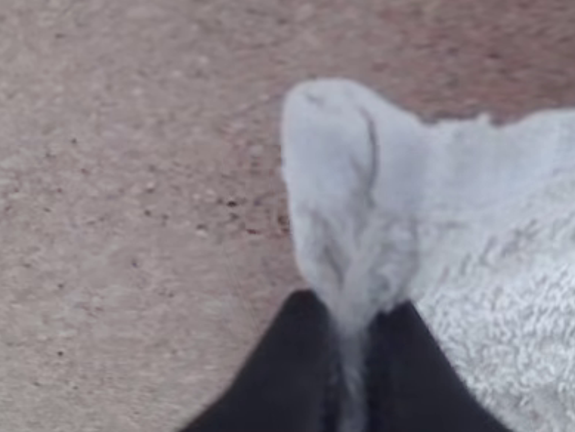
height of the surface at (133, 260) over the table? 0.000 m.
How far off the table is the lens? 0.110 m.
